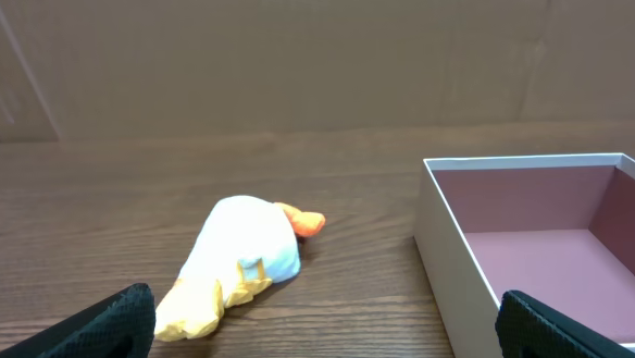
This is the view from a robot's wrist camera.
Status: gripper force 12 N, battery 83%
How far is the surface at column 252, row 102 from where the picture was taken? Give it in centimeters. 58.8 cm
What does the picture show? A soft white, yellow and orange item lies on a wood-look surface beside an open box, with dark gripper fingers at the bottom edge.
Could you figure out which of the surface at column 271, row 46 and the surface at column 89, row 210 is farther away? the surface at column 271, row 46
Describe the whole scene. A plush-looking white item with yellow and orange parts lies on a brown wood-grain surface. To the right is an open, empty-looking box with pale outer walls and a pinkish inside. A plain brown wall stands behind, and two dark gripper fingertips show at the bottom.
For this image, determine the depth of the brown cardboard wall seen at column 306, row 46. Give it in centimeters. 54.3 cm
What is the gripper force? 12 N
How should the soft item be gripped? Gently, around its rounded middle
